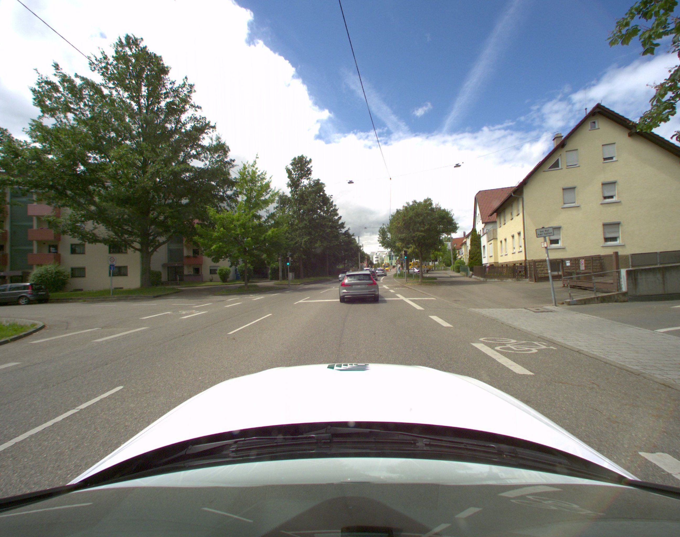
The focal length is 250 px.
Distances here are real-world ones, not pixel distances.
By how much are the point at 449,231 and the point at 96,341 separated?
2104 centimetres

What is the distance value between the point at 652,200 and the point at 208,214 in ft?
108

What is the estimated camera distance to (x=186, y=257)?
3674 cm

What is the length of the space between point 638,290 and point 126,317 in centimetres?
2062

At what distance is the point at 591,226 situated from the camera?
61.9 feet

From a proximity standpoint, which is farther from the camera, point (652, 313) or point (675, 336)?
point (652, 313)

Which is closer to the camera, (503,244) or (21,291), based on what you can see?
(21,291)

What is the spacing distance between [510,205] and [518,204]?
2.45m

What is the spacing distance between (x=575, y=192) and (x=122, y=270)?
46.3m

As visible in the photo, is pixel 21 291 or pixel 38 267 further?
pixel 38 267

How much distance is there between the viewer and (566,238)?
19.4 meters

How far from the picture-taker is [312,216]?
3141cm

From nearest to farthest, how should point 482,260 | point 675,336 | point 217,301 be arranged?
point 675,336
point 217,301
point 482,260

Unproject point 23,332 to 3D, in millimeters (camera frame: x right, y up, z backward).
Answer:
(-9221, -1869, -7302)

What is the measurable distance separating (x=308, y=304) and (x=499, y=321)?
303 inches

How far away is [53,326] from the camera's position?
28.7ft

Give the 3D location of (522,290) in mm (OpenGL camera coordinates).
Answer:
(9881, -1315, -14144)

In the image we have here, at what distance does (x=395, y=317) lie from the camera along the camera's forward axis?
25.5 ft

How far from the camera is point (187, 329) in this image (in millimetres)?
7582

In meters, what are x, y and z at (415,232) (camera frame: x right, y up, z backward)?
(5.67, 2.69, -20.24)

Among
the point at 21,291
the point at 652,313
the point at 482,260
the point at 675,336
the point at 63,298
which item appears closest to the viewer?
the point at 675,336

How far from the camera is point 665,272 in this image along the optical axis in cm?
1049

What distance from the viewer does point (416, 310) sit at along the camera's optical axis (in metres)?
9.14
